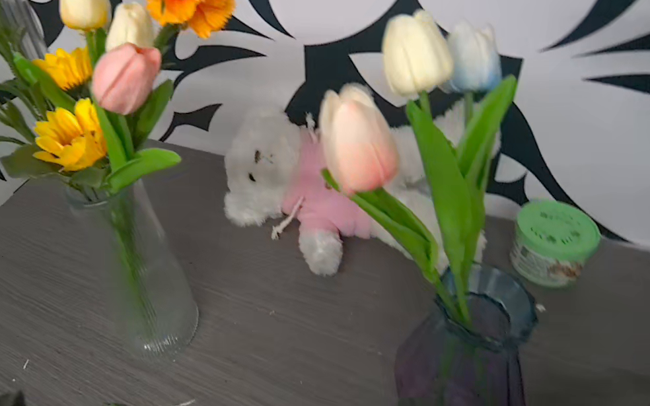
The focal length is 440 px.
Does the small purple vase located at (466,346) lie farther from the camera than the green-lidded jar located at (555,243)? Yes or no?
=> no
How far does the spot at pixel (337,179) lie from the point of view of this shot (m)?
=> 0.208 metres
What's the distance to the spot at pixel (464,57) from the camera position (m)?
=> 0.296 metres
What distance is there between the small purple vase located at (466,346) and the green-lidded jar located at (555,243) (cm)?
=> 21.2 centimetres
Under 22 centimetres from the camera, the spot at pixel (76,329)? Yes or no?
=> no
